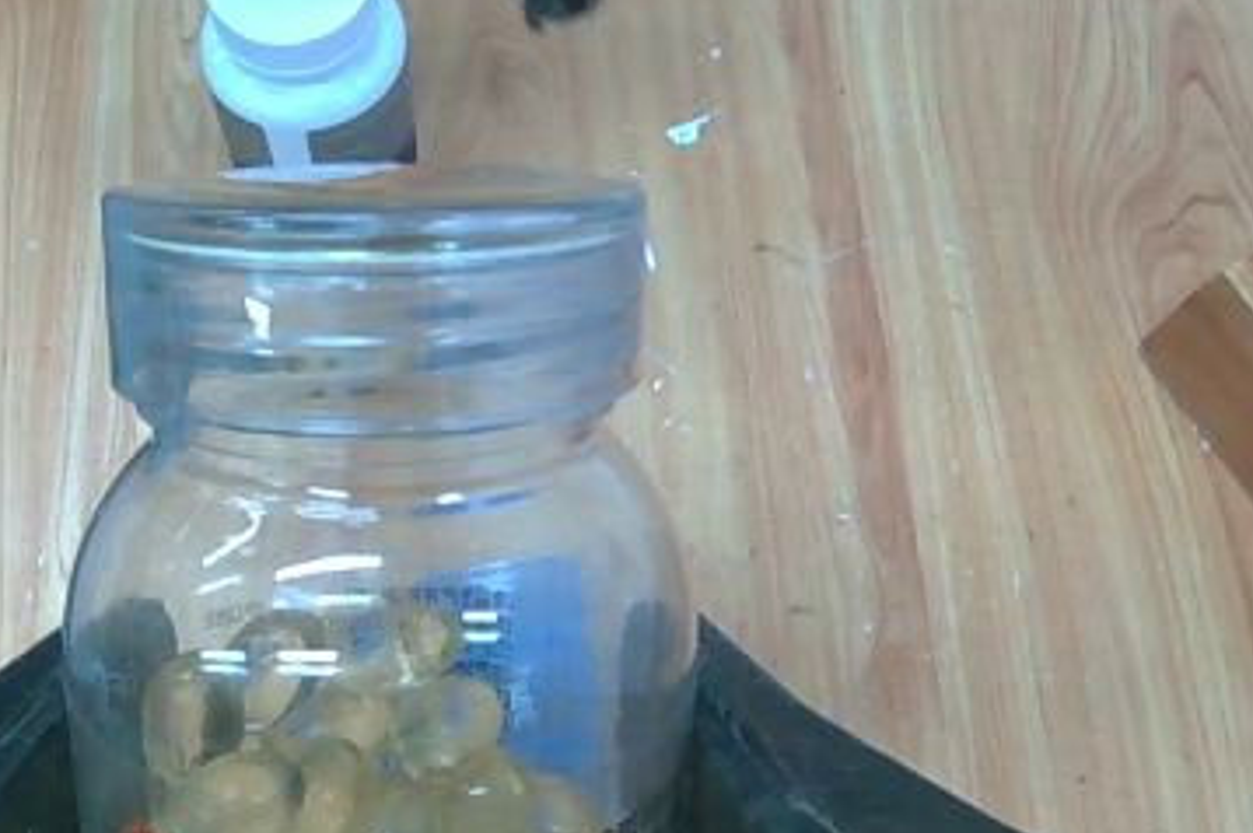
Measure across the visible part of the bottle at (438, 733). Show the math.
True span ≈ 4.6 cm
Edge pixels: (75, 733), (684, 733)
Apparent span = 684 − 75 = 609 px
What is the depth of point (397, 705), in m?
0.09
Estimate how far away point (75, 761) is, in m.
0.11
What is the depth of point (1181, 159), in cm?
38.4
